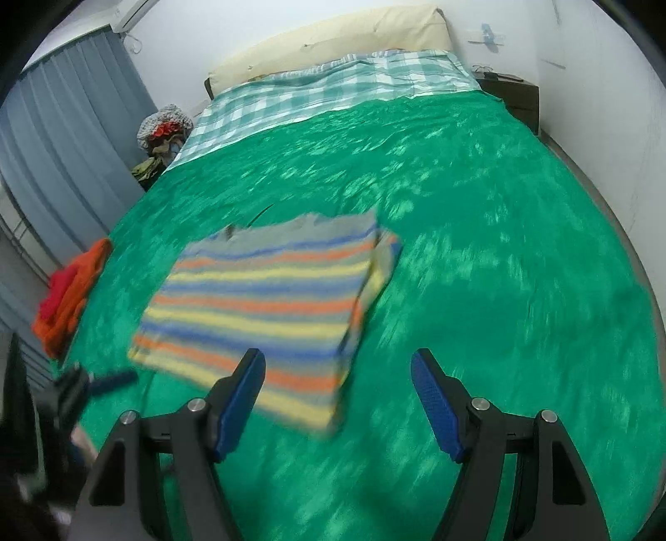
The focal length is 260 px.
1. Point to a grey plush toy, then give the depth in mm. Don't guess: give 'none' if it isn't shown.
none
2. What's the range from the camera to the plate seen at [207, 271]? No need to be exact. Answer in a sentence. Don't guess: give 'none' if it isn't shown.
none
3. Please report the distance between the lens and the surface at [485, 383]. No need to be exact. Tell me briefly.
Looks like 174 millimeters.
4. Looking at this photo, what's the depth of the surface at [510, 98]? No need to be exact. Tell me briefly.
Looks like 847 millimeters.
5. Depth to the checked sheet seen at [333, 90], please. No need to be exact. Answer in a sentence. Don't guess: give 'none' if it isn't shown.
The checked sheet seen at [333, 90] sits about 971 millimeters away.
